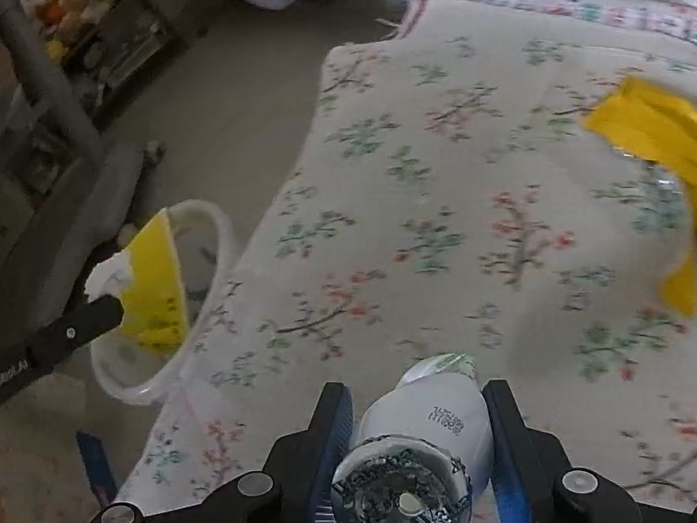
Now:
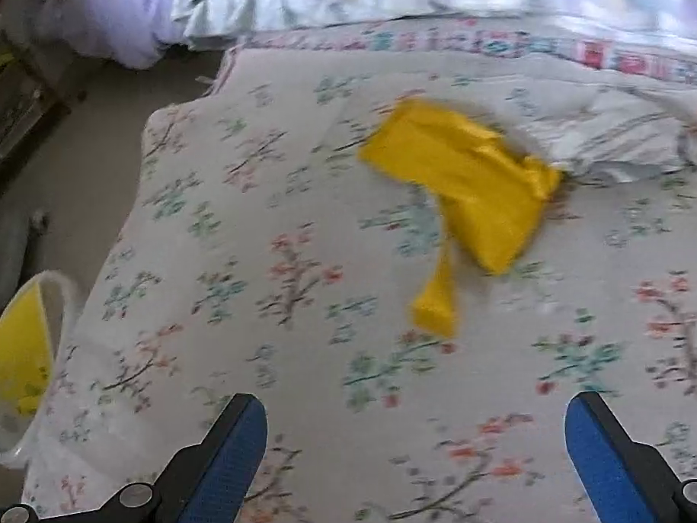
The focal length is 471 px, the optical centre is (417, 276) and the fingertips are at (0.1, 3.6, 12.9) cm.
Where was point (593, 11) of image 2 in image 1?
out of view
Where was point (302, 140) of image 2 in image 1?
[516, 98]
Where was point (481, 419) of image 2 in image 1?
out of view
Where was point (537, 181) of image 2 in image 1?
out of view
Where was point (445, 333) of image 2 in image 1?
[684, 313]
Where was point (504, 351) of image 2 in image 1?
out of view
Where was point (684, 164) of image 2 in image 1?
out of view
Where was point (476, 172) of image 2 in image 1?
out of view
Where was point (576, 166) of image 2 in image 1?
out of view
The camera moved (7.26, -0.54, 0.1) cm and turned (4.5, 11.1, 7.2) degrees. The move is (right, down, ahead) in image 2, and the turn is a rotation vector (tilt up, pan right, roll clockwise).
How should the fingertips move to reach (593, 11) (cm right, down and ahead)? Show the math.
Same point in image 1: out of view, so can't triangulate
Depth by eye ~ 23.8 cm
Right of the camera ~ 10.7 cm
Down from the camera ~ -16.1 cm
Offset = (right, down, depth) - fingertips = (10.7, -16.1, 23.8) - (0.1, 3.6, 12.9) = (10.6, -19.7, 10.9) cm
Between the fingers? no
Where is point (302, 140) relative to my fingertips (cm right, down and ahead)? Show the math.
Same point in image 1: (516, 98)
Lens distortion: too large to triangulate
Depth by eye ~ 30.3 cm
Right of the camera ~ -7.9 cm
Down from the camera ~ -9.2 cm
Offset = (right, down, depth) - fingertips = (-7.9, -9.2, 30.3) - (0.1, 3.6, 12.9) = (-8.0, -12.8, 17.4) cm
Between the fingers? no
